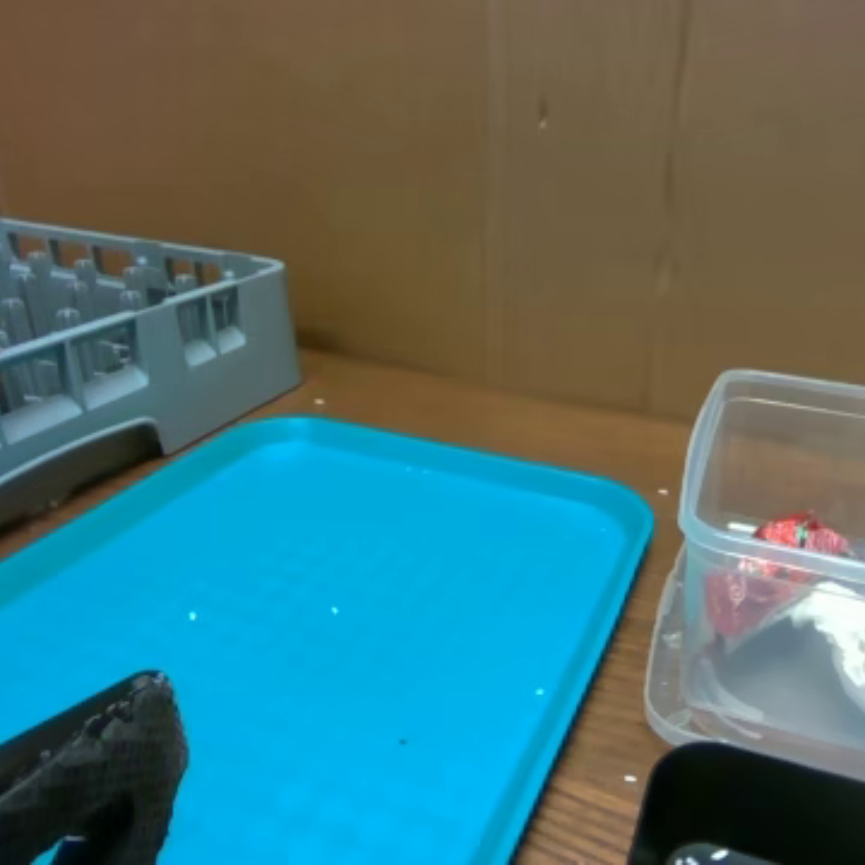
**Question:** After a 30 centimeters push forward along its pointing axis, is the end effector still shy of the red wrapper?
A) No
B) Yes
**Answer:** A

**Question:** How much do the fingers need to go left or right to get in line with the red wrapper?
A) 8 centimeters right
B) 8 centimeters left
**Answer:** A

